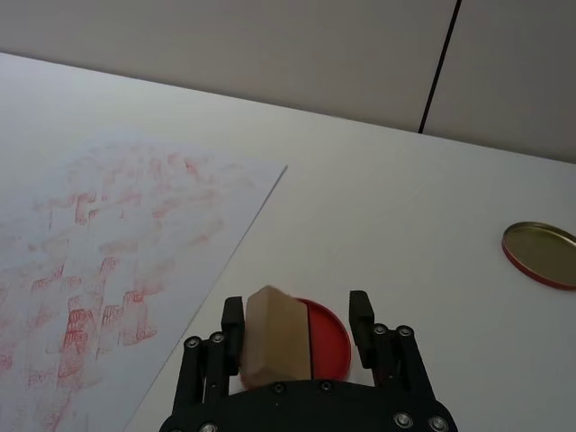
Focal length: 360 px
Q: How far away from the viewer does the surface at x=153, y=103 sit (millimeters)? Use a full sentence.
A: As far as I can tell, the surface at x=153, y=103 is 447 mm from the camera.
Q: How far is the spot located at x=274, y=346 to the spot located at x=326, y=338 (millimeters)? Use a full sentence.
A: The vector from the spot located at x=274, y=346 to the spot located at x=326, y=338 has a length of 60 mm.
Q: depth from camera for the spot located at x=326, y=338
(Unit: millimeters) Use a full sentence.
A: The distance from the camera to the spot located at x=326, y=338 is 205 mm.
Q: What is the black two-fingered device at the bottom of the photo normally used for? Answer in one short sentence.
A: It is used for gripping and picking up objects.
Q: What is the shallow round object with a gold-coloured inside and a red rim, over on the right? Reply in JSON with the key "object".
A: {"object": "lid"}
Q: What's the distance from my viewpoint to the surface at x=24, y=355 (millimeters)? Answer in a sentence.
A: The camera's distance to the surface at x=24, y=355 comes out to 201 mm.
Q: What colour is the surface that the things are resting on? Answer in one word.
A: White
